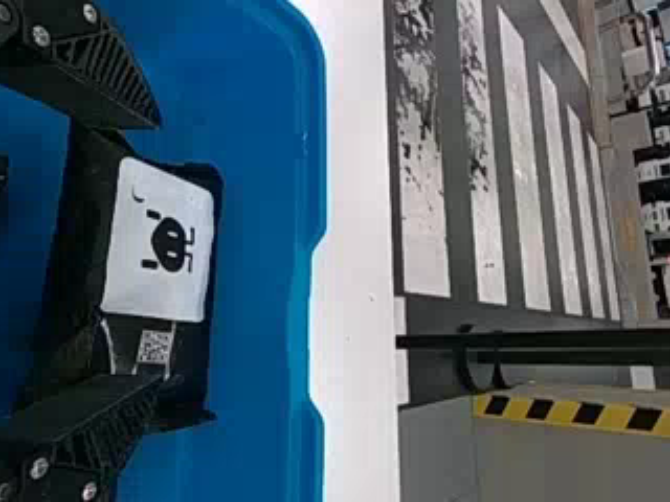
Seen from the camera, the surface at x=294, y=147 lies at a depth of 0.2 m.
As for the surface at x=160, y=47 and the surface at x=451, y=459, the farther away is the surface at x=451, y=459.
Of the surface at x=503, y=70 and the surface at x=583, y=477, the more distant from the viewpoint is the surface at x=503, y=70.
The distance between the lens and the surface at x=604, y=84 is 5.8 m.
The surface at x=371, y=61 appears at a camera distance of 0.4 m.
Measured point to point, the surface at x=451, y=459 and the surface at x=294, y=147 are 2.0 m apart.
